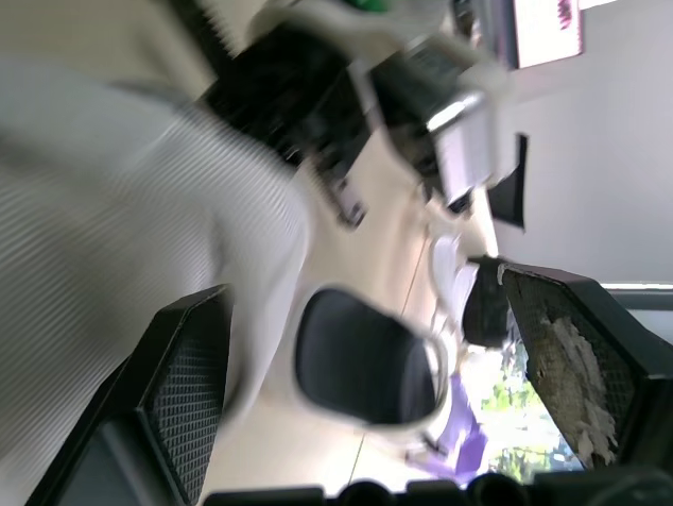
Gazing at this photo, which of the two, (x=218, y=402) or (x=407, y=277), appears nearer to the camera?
(x=218, y=402)

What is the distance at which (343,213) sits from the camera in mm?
175

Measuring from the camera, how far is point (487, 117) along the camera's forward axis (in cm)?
11.4

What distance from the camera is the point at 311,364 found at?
0.210 meters

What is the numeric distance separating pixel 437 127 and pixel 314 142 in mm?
48

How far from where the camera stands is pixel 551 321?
0.257ft

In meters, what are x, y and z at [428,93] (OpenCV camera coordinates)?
(0.026, -0.044, 0.114)

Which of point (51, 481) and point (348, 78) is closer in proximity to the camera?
point (51, 481)

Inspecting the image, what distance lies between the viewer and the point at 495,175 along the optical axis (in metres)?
0.129

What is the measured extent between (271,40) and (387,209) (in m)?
0.232

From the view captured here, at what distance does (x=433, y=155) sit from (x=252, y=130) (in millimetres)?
65

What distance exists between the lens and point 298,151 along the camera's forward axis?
147 millimetres

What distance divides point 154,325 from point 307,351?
0.456ft

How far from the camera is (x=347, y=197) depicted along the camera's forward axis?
0.170 metres

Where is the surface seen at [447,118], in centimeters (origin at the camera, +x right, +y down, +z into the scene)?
(3.0, -3.6, 11.1)

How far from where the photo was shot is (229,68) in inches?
5.64

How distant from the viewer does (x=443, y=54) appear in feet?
0.395

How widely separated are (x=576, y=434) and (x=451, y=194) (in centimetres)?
7.5

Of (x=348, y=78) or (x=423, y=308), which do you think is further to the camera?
(x=423, y=308)

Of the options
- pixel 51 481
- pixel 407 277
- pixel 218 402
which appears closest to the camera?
pixel 51 481

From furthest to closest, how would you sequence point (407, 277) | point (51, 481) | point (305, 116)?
point (407, 277), point (305, 116), point (51, 481)

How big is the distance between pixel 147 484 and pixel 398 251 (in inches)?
12.99

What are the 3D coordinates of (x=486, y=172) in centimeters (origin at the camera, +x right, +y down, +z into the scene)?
(4.7, -2.5, 12.7)
